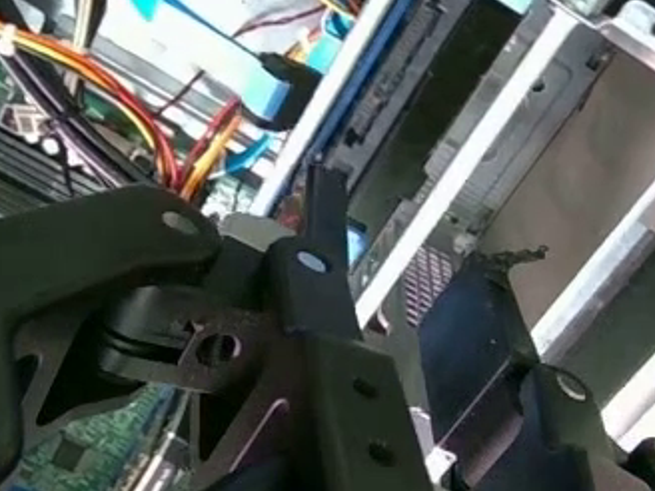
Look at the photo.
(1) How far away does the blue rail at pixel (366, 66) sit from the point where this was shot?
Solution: ~19.8 centimetres.
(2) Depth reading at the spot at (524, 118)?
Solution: ~34.7 centimetres.
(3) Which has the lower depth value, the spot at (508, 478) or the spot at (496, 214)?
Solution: The spot at (508, 478).
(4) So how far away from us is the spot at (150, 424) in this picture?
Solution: ~39.3 centimetres.
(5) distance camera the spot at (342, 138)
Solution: ~20.2 centimetres.
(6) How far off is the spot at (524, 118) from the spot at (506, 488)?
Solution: ~26.1 centimetres.
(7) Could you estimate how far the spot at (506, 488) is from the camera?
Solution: ~10.9 centimetres.
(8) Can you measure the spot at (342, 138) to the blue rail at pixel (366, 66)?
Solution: ~1.8 centimetres.
